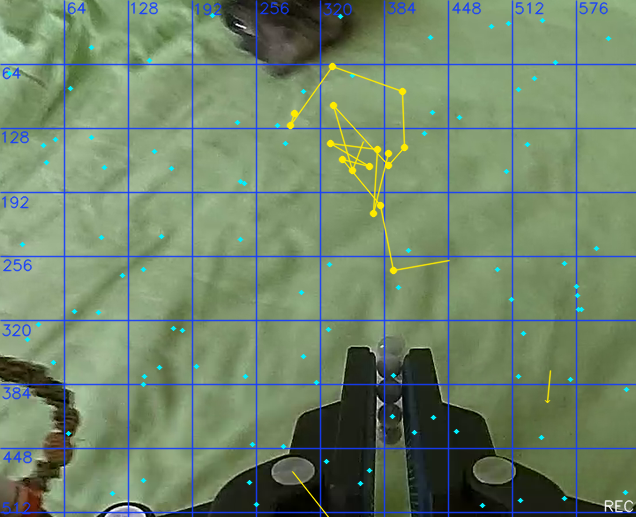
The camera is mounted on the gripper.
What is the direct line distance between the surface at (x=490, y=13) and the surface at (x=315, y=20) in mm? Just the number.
119
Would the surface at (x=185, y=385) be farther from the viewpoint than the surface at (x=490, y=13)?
no
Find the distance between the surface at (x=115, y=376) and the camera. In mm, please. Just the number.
244
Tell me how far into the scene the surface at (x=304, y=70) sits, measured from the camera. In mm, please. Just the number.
353
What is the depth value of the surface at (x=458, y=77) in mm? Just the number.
280
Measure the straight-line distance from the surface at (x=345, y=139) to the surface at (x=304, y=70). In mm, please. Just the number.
96
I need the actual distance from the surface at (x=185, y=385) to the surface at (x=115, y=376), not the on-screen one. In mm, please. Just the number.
43
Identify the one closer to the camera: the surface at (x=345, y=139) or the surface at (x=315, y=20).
surface at (x=345, y=139)
